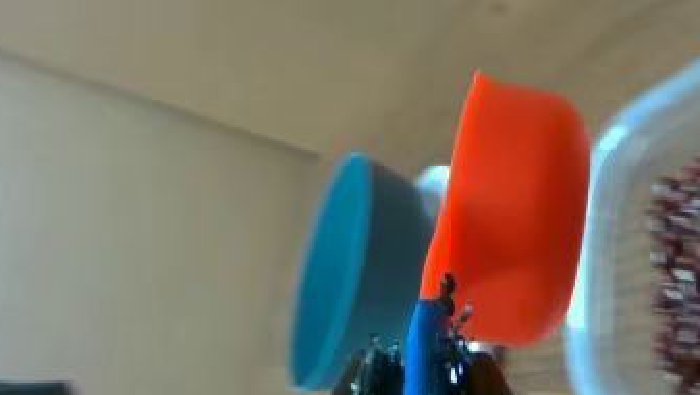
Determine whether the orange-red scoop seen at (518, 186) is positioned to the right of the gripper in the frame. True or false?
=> True.
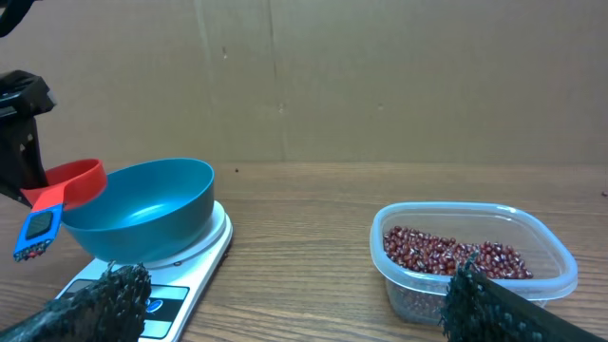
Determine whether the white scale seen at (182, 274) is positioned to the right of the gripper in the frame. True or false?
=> False.
